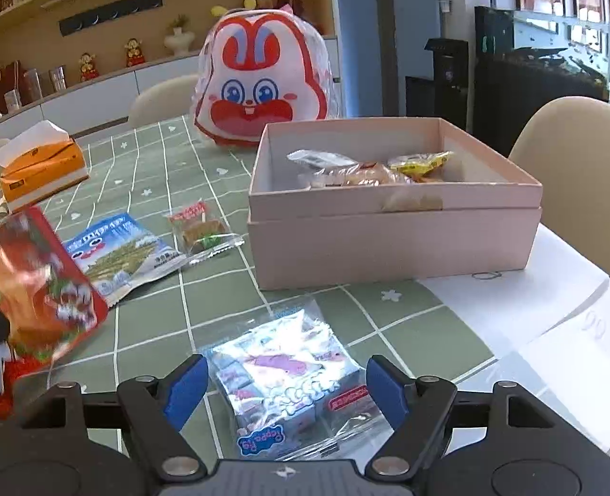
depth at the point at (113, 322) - 21.4 cm
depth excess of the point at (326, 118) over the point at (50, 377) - 30.1 cm
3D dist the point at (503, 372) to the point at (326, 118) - 40.3 cm
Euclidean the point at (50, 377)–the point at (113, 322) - 6.0 cm
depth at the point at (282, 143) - 36.8 cm
